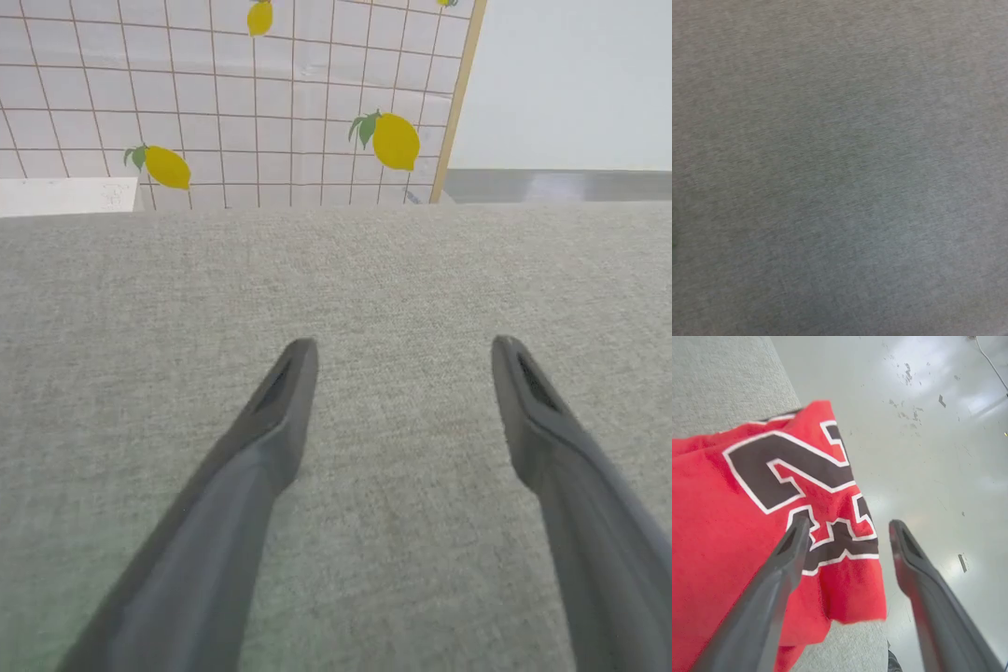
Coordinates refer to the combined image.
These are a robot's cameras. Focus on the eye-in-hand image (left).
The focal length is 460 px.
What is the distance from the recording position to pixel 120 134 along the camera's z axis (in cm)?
61.7

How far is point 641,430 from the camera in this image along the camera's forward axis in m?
0.117

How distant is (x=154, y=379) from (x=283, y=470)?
0.054 metres

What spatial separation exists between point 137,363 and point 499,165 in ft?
3.399

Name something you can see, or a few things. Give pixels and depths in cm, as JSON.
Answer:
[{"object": "plain white panel", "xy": [632, 85], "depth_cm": 91.5}]

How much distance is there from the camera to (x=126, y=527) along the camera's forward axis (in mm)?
94

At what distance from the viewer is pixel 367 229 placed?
197 millimetres

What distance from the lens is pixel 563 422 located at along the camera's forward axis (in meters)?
0.076

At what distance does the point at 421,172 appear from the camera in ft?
2.453

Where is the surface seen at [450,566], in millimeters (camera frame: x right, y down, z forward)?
(23, 46, 90)

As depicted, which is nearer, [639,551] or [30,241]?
[639,551]

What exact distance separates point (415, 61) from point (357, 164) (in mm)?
169

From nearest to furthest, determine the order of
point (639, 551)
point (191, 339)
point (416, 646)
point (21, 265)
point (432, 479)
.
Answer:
point (639, 551) → point (416, 646) → point (432, 479) → point (191, 339) → point (21, 265)

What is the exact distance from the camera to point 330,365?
0.130 metres

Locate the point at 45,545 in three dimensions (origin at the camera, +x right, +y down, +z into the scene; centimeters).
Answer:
(-5.4, 3.9, 9.1)

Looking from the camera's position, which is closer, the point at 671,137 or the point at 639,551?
the point at 639,551

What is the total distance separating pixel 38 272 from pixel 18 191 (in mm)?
569

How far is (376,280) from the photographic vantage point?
165 millimetres
